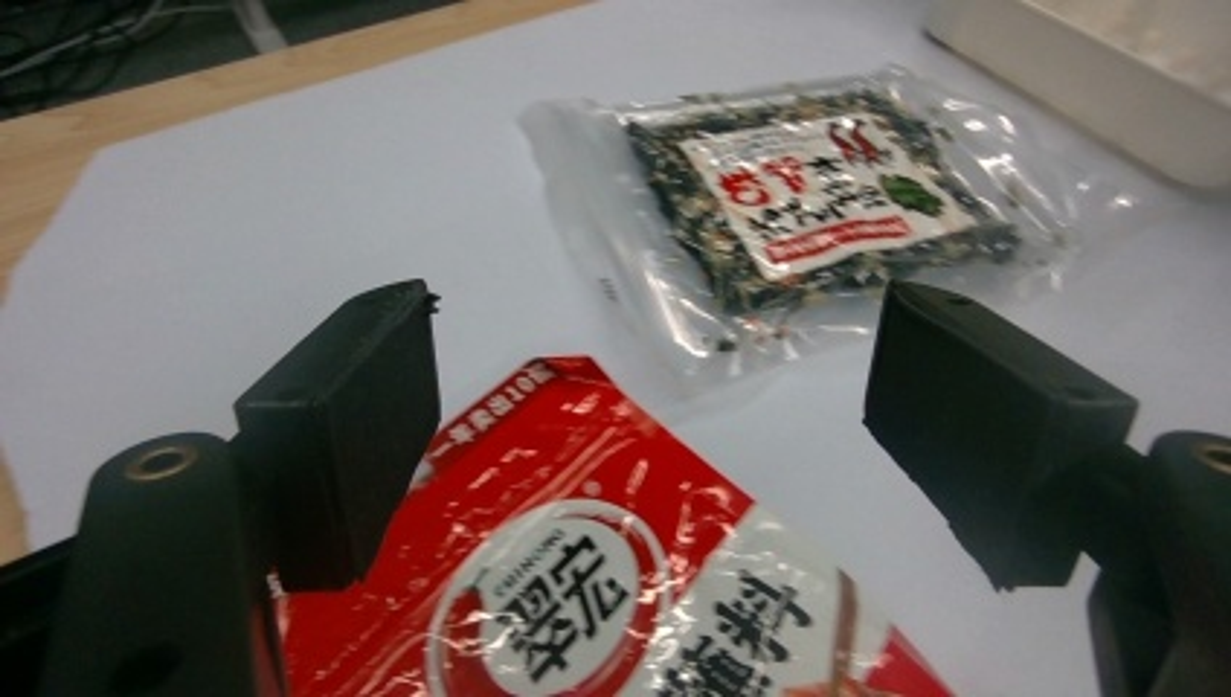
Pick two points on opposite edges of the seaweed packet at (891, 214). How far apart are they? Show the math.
Real size ≈ 25.8 cm
Opposite edges: (573, 246), (1076, 196)
Apparent size = √((1076 − 573)² + (246 − 196)²) = 505 px
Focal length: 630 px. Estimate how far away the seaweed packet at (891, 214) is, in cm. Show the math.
Depth = focal length × real size ÷ apparent size = 630 × 25.8 ÷ 505 = 32.2 cm
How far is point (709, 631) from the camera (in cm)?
20.2
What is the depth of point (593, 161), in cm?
31.9
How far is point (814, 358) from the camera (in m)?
0.276
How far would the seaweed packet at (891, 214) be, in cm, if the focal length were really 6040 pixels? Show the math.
Depth = focal length × real size ÷ apparent size = 6040 × 25.8 ÷ 505 = 308.6 cm
